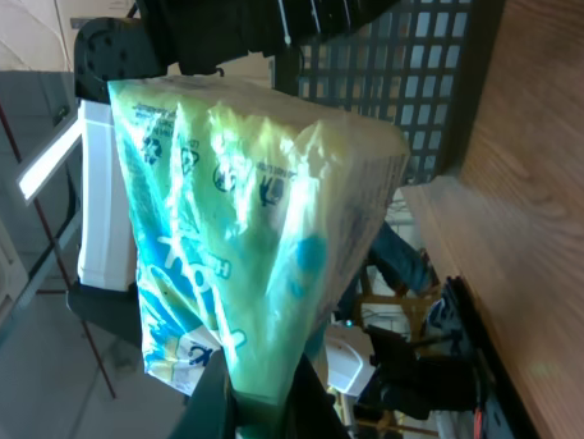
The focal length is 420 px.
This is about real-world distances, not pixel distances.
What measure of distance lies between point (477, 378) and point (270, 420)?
50.4 cm

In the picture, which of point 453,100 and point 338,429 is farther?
point 453,100

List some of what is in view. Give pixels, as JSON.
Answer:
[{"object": "packet", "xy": [245, 210]}]

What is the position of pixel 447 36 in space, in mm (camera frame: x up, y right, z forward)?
(217, 185, 500)

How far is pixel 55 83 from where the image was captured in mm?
3845

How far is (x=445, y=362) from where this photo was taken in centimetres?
50.6

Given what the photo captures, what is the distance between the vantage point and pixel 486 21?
0.501 m

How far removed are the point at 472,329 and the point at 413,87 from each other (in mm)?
313

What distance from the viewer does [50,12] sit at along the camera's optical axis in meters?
0.815

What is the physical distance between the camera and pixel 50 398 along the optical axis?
373.0 cm

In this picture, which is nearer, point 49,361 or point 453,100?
point 453,100

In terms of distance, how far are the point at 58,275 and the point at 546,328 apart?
4173mm

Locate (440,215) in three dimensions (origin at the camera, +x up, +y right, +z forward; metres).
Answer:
(0.006, 0.236, 0.674)

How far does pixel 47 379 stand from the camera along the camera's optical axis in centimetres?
367.0

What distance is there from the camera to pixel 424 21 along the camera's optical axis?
48.6 centimetres

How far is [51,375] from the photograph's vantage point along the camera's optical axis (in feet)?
12.241

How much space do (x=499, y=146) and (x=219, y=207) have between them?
510 millimetres

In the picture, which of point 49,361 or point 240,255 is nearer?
point 240,255
